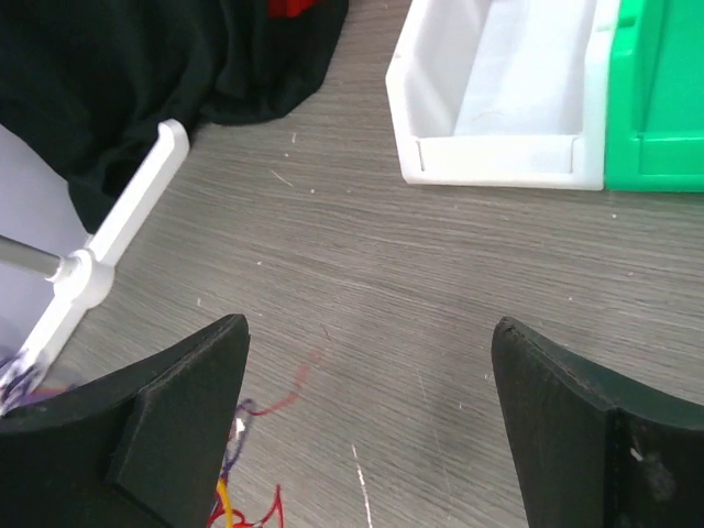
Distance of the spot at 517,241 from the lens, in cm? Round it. 28
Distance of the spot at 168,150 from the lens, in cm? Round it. 50
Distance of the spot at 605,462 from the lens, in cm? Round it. 7
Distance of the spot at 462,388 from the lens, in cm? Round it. 27
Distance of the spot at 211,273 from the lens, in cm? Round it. 42
